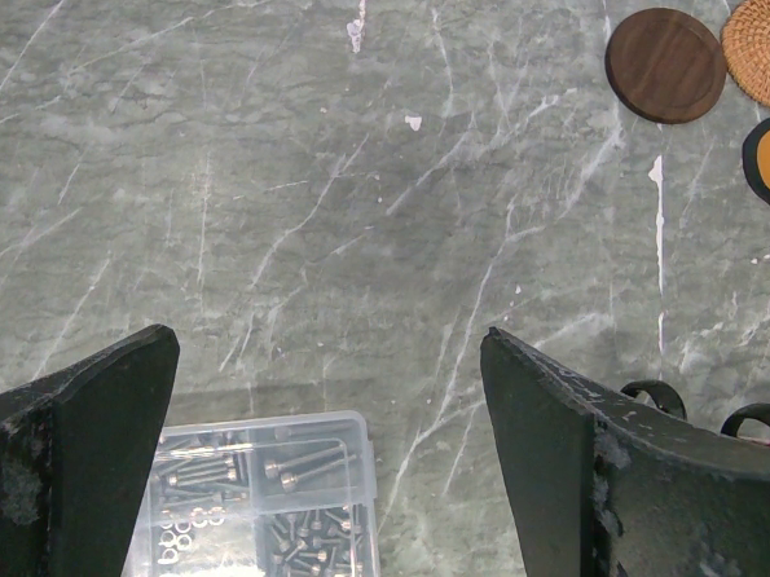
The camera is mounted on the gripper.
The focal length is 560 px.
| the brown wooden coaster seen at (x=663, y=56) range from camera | 16.0 inches |
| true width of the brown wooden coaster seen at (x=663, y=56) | 3.5 inches |
